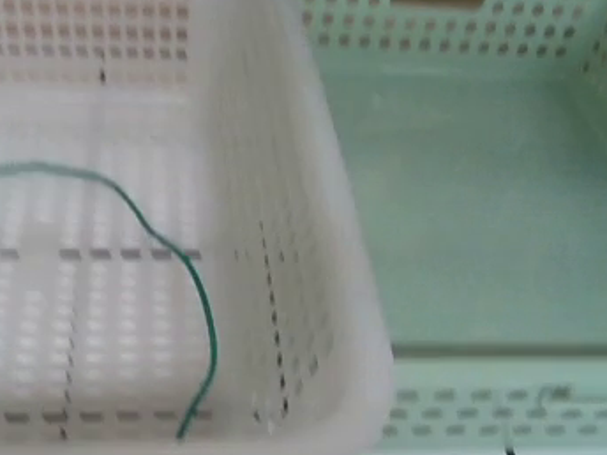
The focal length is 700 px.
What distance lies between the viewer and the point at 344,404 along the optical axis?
7.95 inches

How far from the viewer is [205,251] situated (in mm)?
372

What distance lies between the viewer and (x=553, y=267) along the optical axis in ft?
1.34

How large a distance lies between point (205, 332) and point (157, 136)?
0.15 m

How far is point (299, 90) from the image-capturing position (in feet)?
1.03

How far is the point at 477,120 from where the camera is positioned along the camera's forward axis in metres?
0.50

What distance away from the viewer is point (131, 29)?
44.5 cm

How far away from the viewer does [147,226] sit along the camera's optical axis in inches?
14.82

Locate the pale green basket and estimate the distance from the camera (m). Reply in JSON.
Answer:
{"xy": [560, 399], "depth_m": 0.274}

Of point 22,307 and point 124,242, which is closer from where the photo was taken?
point 22,307

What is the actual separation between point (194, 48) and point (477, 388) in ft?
0.93

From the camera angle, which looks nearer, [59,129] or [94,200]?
[94,200]

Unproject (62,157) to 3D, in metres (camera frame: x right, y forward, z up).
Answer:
(-0.145, 0.412, 0.042)

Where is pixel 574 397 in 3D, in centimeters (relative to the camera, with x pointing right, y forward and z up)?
(10.3, 27.0, -6.5)

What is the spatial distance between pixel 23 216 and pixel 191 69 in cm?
14.7

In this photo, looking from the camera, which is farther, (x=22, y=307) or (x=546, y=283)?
(x=546, y=283)

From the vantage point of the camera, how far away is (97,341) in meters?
0.32

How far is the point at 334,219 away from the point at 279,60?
0.11 meters
